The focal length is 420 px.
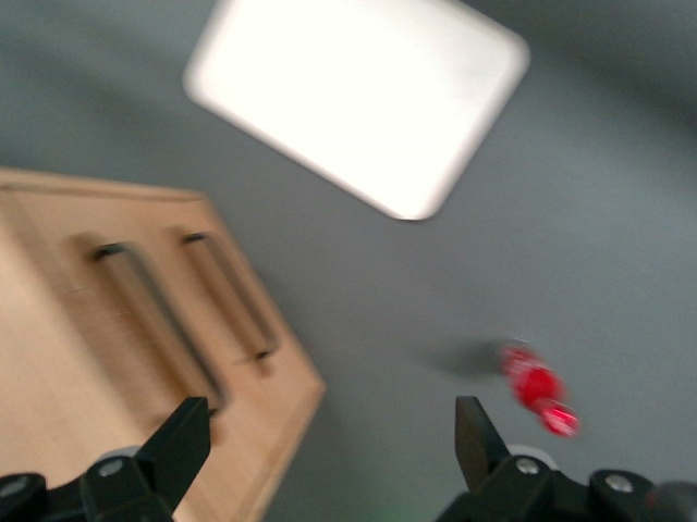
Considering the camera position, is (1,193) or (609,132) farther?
(609,132)

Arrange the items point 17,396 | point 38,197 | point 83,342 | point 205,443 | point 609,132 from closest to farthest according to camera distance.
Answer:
point 205,443 < point 17,396 < point 83,342 < point 38,197 < point 609,132

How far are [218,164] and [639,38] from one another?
579 mm

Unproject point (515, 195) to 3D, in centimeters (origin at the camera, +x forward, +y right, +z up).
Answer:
(56.4, 21.9, 9.0)

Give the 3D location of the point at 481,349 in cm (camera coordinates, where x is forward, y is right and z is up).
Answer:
(59.8, 18.3, -12.6)

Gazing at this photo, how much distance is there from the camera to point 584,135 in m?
0.54

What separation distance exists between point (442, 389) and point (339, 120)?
41.4cm

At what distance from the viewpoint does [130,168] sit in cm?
62.9

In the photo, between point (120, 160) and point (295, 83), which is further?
point (120, 160)

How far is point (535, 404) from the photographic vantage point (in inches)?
18.18

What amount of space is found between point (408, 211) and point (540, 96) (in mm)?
226

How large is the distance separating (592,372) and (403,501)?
1.124ft

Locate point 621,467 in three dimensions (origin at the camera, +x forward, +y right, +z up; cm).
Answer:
(59.5, 38.3, -29.5)

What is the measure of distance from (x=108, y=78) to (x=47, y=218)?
1.276 ft

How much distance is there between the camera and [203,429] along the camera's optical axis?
0.14 meters

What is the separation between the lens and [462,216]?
0.58m

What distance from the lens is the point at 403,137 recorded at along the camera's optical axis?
0.57 m

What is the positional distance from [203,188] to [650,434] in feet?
2.40

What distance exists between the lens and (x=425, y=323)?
60.3cm

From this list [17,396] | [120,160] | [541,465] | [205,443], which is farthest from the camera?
[120,160]

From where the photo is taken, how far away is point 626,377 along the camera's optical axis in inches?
22.72

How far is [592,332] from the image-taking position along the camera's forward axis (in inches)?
22.62

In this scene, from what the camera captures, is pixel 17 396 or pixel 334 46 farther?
pixel 334 46
